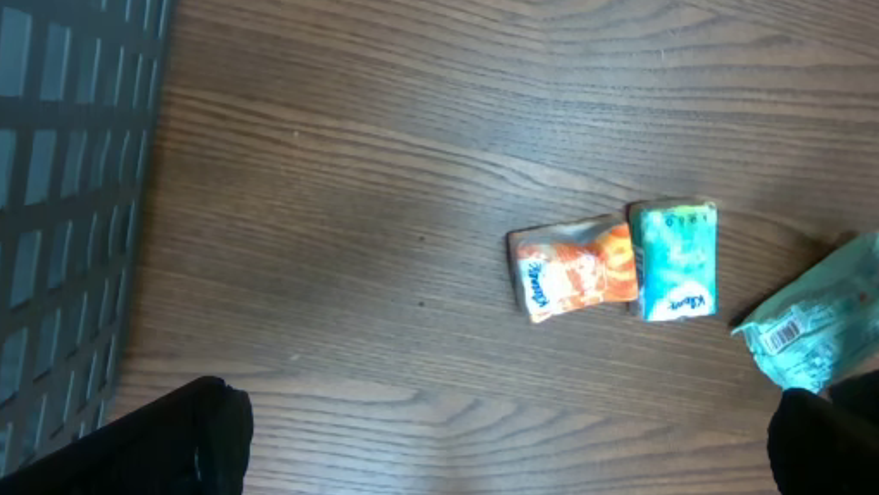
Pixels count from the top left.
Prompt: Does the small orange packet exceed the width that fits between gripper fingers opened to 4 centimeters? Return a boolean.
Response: True

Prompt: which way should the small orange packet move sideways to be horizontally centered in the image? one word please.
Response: Left.

